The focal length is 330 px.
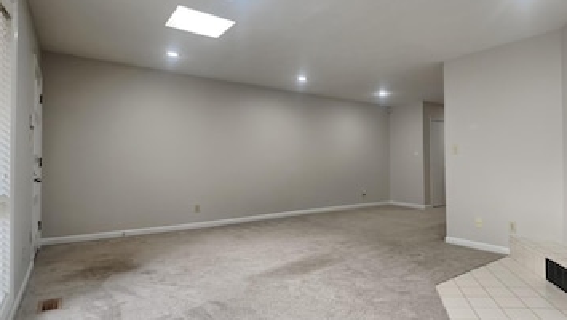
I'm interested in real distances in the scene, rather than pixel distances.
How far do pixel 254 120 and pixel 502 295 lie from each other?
15.5 feet

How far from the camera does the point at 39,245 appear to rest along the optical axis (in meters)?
4.72

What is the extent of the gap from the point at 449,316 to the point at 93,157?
4.80 m

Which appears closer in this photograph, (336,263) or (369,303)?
(369,303)

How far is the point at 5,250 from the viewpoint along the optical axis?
256 cm

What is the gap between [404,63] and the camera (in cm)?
442

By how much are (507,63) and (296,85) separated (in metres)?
3.52

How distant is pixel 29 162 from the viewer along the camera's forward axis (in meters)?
3.40

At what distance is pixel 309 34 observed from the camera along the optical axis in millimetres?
3621

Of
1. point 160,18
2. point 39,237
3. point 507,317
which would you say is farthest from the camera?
point 39,237

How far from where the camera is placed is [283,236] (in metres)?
4.94

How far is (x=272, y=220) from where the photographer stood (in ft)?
20.3

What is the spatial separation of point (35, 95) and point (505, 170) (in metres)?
5.27

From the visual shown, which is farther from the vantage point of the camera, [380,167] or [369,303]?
[380,167]

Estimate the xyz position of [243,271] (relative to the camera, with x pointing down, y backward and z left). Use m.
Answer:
(1.09, -3.46, 0.33)

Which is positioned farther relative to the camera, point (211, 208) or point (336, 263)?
point (211, 208)

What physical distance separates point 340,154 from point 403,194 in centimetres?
178

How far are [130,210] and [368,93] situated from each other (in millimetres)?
4511

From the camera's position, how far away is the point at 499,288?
257 cm

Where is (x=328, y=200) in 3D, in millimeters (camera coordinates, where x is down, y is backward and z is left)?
(849, -7001, -1038)

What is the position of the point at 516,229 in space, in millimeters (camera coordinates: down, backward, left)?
(791, -3391, -2667)

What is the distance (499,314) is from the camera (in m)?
2.17

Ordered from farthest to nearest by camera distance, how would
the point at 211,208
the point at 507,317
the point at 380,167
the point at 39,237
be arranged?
the point at 380,167 → the point at 211,208 → the point at 39,237 → the point at 507,317
